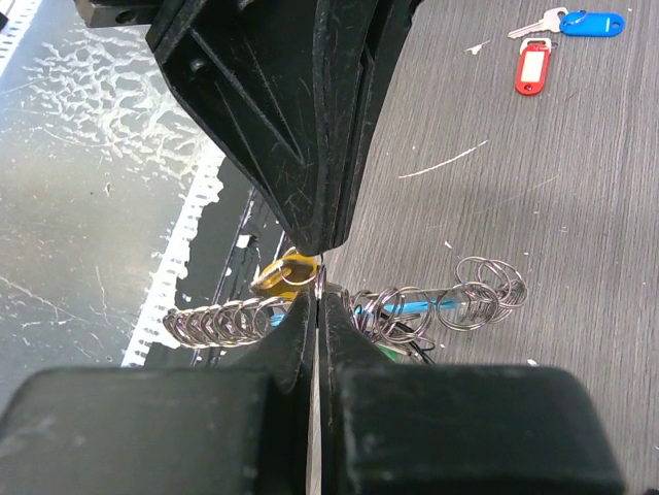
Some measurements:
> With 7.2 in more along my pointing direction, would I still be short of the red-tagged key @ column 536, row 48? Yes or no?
yes
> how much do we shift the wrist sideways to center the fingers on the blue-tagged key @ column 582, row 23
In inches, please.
right: 8.9
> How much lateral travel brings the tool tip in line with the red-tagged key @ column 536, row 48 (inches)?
right: 7.4
